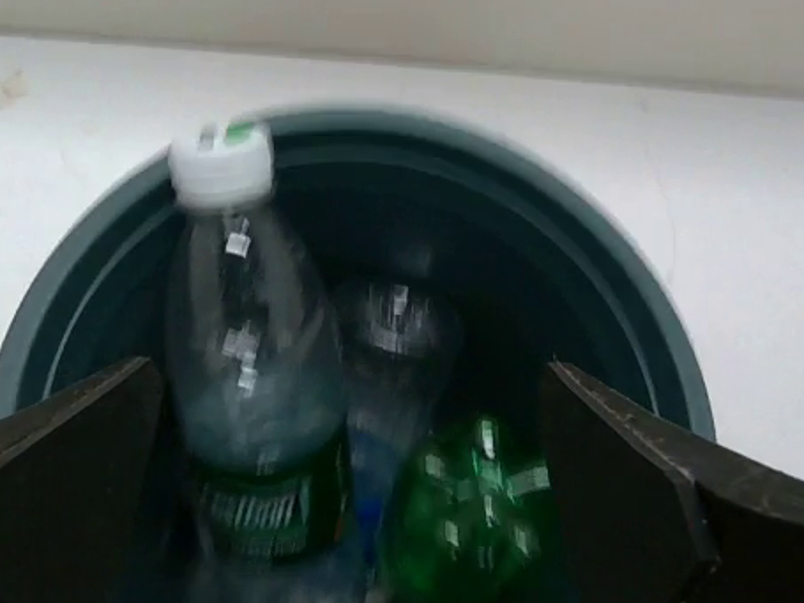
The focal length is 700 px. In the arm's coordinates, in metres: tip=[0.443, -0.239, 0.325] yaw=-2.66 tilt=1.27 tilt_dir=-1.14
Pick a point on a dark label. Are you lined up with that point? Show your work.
Dark label: at (280, 517)
Spot straight below the gripper: (305, 459)
Error right in the picture ~ -0.008 m
Error up in the picture ~ -0.020 m
Picture right, in the arm's axes = (cos(yaw), sin(yaw)) = (cos(-2.66), sin(-2.66)) = (-0.886, -0.463)
Picture up, in the arm's axes = (-sin(yaw), cos(yaw)) = (0.463, -0.886)
Move = error right * picture right + error up * picture up = -0.008 * (-0.886, -0.463) + (-0.020) * (0.463, -0.886) = (-0.002, 0.021) m
New position = tip + move = (0.443, -0.239) + (-0.002, 0.021) = (0.441, -0.218) m
Distance to move = sqrt((-0.002)**2 + 0.021**2) = 0.021 m
Lined up (within 0.02 m)? 0.021 >= 0.02, so no
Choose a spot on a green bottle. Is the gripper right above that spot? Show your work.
Green bottle: at (460, 534)
Spot straight below the gripper: (305, 459)
Error right in the picture ~ 0.067 m
Error up in the picture ~ -0.024 m
Picture right, in the arm's axes = (cos(yaw), sin(yaw)) = (cos(-2.66), sin(-2.66)) = (-0.886, -0.463)
Picture up, in the arm's axes = (-sin(yaw), cos(yaw)) = (0.463, -0.886)
Move = error right * picture right + error up * picture up = 0.067 * (-0.886, -0.463) + (-0.024) * (0.463, -0.886) = (-0.070, -0.010) m
New position = tip + move = (0.443, -0.239) + (-0.070, -0.010) = (0.373, -0.249) m
Distance to move = sqrt((-0.070)**2 + (-0.010)**2) = 0.071 m
Lined up (within 0.02 m)? 0.071 >= 0.02, so no
